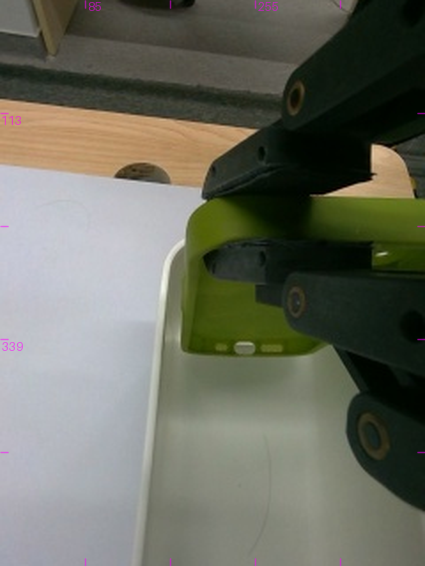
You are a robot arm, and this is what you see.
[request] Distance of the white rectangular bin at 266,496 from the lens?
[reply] It's about 8.3 in away.
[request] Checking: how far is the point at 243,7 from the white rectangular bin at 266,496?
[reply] I get 72.0 in.
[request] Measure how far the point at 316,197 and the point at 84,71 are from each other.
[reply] 56.4 in
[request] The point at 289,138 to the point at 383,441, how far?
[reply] Roughly 2.2 in in a straight line.
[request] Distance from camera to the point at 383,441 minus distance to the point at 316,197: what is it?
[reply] Just about -1.4 in.
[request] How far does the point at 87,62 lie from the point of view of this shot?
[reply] Roughly 50.2 in.
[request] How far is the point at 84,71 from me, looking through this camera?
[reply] I'd say 49.3 in.
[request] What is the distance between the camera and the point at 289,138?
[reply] Somewhere near 2.9 in.
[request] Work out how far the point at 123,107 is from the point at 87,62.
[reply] My estimate is 9.9 in.
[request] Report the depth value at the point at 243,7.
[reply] It's about 60.0 in away.
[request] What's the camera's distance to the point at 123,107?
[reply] Around 47.4 in.
